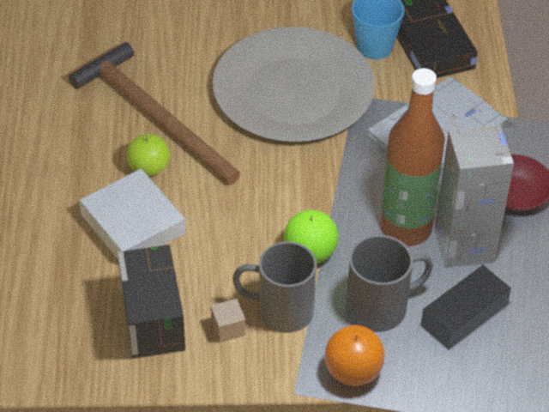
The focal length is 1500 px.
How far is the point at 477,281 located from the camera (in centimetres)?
205.8

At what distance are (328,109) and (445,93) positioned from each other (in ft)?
0.609

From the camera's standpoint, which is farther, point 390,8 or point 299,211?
point 390,8

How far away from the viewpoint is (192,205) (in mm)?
2194

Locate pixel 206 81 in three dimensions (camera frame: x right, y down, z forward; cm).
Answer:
(-10.7, -19.6, 236.1)

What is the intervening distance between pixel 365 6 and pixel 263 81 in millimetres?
205

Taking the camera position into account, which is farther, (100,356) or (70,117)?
(70,117)

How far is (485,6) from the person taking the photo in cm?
248.0

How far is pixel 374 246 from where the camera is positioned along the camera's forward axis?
203.7cm

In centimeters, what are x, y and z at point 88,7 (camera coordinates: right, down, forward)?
(-30.5, -32.6, 246.9)

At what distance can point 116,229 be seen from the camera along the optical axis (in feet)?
6.953

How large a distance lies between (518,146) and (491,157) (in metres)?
0.312

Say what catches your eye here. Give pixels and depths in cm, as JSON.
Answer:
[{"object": "plate", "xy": [293, 83], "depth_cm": 235.3}, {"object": "mug", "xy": [280, 299], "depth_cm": 199.1}]

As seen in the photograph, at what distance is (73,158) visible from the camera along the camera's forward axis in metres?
2.252

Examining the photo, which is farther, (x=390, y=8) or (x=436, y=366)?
(x=390, y=8)

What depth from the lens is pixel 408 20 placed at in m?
2.399

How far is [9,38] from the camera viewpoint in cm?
241.9

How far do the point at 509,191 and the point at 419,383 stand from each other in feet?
1.208
